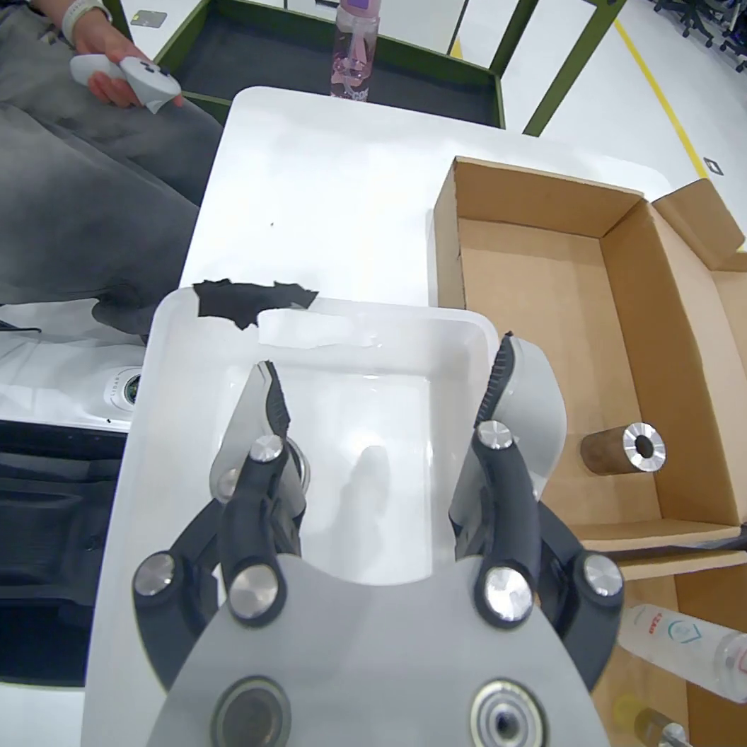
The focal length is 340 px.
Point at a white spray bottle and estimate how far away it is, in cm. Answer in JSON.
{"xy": [706, 659], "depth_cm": 17.7}
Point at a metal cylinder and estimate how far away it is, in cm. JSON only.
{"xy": [626, 449], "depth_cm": 25.1}
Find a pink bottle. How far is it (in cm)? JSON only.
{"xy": [353, 49], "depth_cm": 57.0}
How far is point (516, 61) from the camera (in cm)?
166.3
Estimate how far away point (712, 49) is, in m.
2.55
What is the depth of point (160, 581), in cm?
6.6
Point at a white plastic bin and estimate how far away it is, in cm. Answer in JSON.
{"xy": [165, 367], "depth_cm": 18.1}
